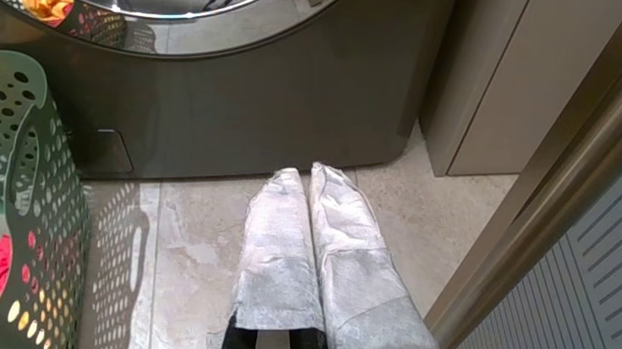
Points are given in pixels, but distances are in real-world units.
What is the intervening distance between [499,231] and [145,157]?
578 mm

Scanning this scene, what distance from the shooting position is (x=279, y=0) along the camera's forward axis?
62.3 centimetres

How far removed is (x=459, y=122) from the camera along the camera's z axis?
2.757 ft

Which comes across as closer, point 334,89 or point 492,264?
point 492,264

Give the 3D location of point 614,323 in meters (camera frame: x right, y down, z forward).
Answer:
(0.211, 0.104, 0.394)

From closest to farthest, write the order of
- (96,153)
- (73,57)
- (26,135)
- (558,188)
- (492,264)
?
(558,188)
(492,264)
(26,135)
(73,57)
(96,153)

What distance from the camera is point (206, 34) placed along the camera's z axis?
0.65 meters

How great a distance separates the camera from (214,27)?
2.107 feet

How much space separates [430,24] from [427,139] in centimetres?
30.0

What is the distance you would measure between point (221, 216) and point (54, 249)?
12.07 inches

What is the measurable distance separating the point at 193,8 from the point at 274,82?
0.518ft

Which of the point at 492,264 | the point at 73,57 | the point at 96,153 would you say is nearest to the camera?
the point at 492,264

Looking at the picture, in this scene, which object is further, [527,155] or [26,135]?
[527,155]

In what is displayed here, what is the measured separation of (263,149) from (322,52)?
21.0cm

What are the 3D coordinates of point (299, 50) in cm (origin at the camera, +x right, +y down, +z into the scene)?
(-1.4, -15.7, 70.3)

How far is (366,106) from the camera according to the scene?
0.81 meters

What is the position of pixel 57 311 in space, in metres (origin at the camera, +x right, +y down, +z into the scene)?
(-0.316, 0.170, 0.651)

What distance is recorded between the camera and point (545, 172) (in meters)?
0.37

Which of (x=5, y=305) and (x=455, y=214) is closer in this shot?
(x=5, y=305)

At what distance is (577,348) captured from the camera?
44.0 cm

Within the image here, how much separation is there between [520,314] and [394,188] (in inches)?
17.44

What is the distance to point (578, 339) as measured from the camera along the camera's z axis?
43.6 cm

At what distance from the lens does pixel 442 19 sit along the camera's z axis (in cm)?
71.7
